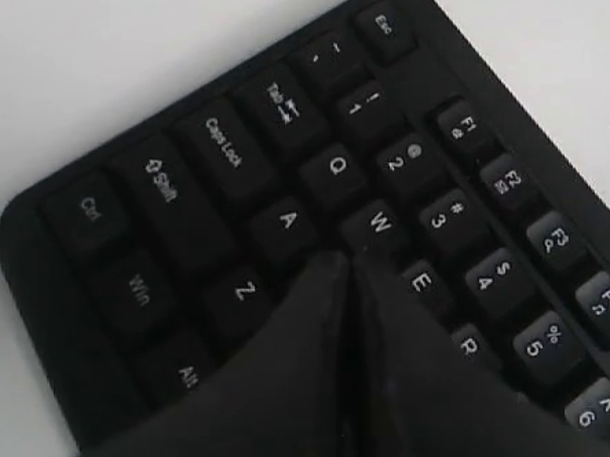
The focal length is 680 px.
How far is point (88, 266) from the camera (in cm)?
17.1
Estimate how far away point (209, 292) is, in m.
0.169
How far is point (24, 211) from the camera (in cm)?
17.7
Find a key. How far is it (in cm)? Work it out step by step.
Pixel: (551, 351)
Endpoints: (527, 368), (570, 332)
Size in the image = √((570 - 527)² + (368 - 332)²) = 56 px
Real size ≈ 1.4 cm
Distance = focal length × real size / size in the image = 680 × 1.4 / 56 = 17.0 cm
